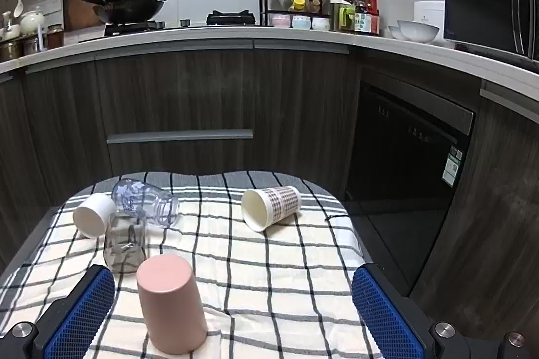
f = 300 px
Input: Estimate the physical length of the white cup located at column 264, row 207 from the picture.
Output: approx. 4 in
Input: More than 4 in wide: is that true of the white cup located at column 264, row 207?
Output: nope
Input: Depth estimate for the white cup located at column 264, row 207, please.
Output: approx. 19 in
